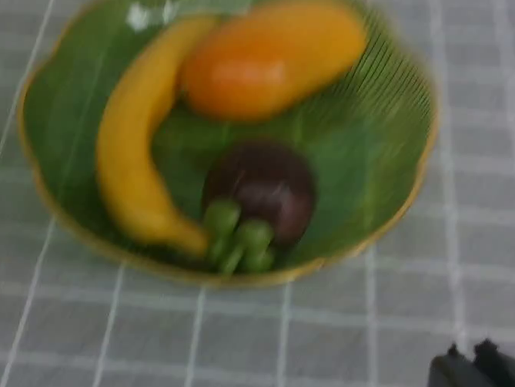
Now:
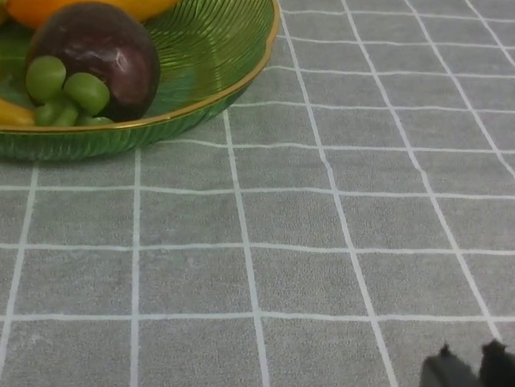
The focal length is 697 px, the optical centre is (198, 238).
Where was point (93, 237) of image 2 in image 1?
[246, 368]
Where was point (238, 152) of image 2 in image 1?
[377, 272]
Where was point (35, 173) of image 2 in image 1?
[202, 293]
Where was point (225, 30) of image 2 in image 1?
[376, 135]
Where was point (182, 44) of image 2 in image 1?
[334, 135]
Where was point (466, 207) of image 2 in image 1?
out of view
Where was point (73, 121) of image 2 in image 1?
[234, 254]
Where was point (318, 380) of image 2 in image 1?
out of view
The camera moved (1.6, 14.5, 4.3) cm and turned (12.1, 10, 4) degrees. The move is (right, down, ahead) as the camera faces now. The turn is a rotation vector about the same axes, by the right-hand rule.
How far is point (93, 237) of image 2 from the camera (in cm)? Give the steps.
In image 1: (246, 368)
Lens distortion: small
With the camera's turn undone = (246, 368) rotated by (-12.1, -10, -4) degrees = (138, 530)
Parallax in y = 530 - 237 = 293 px
Pixels from centre = 530 - 238 = 292 px
Depth = (focal length * move down - pixels from centre * move ahead) / parallax = (697 * 14.5 - 292 * 4.3) / 293 = (10106.5 - 1255.6) / 293 = 8850.9 / 293 = 30.2 cm
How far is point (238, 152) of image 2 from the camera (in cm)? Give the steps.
In image 1: (377, 272)
Lens distortion: small
With the camera's turn undone = (377, 272) rotated by (-12.1, -10, -4) degrees = (262, 412)
Parallax in y = 412 - 152 = 260 px
Pixels from centre = 412 - 238 = 174 px
Depth = (focal length * move down - pixels from centre * move ahead) / parallax = (697 * 14.5 - 174 * 4.3) / 260 = (10106.5 - 748.2) / 260 = 9358.3 / 260 = 36.0 cm
